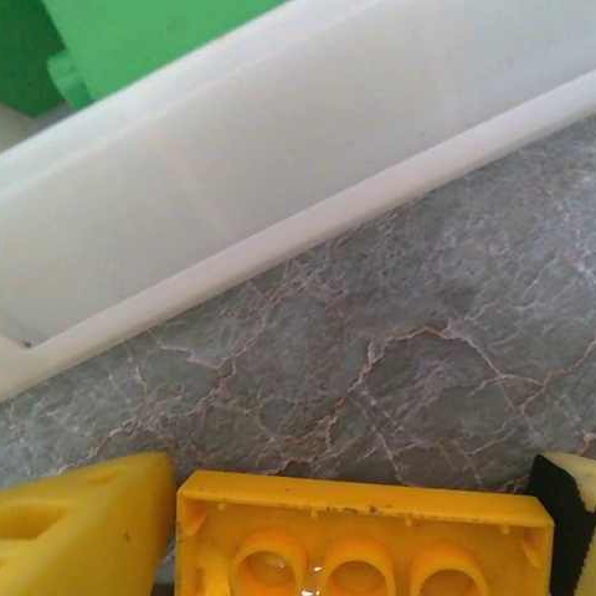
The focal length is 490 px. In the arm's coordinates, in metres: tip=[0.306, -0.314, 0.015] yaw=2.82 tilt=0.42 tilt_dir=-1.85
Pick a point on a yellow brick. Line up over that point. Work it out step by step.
Yellow brick: pixel (363, 522)
Spot straight below the gripper: (345, 480)
Offset right in the picture ~ 0.003 m
Offset up in the picture ~ -0.001 m
Picture right, in the arm's axes = (cos(yaw), sin(yaw)) = (cos(2.82), sin(2.82)) = (-0.949, 0.316)
Picture up, in the arm's axes = (-sin(yaw), cos(yaw)) = (-0.316, -0.949)
Move = offset right * picture right + offset up * picture up = 0.003 * (-0.949, 0.316) + (-0.001) * (-0.316, -0.949) = (-0.003, 0.002) m
New position = tip + move = (0.306, -0.314) + (-0.003, 0.002) = (0.303, -0.312) m
Length of the move = sqrt((-0.003)**2 + 0.002**2) = 0.004 m
Lined up before moving (within 0.02 m)? 0.004 < 0.02, so yes
